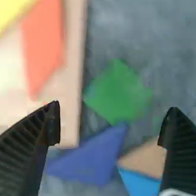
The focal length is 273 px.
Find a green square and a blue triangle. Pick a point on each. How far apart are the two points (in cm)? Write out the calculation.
Green square: at (117, 91), depth: about 17.8 cm
Blue triangle: at (90, 155), depth: about 18.1 cm
Gap across the image: about 4.6 cm
Depth gap = 18.1 - 17.8 = 0.3 cm
Total distance = sqrt(gap across the image^2 + depth gap^2) = sqrt(4.6^2 + 0.3^2) = 4.6 cm
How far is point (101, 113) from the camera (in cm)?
18.0
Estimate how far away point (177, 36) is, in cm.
18.3
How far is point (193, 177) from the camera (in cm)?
8.5
